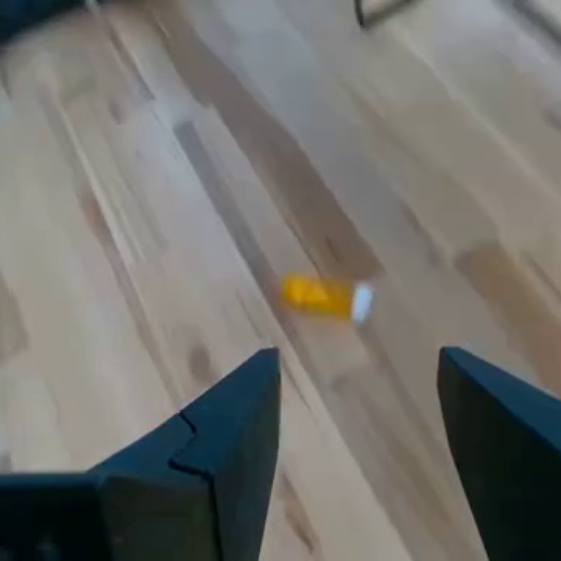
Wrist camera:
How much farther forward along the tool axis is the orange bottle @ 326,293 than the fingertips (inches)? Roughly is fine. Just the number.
10
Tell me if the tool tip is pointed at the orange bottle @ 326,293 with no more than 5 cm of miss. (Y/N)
N
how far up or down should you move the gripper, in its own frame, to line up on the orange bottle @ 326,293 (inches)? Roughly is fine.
down: 3
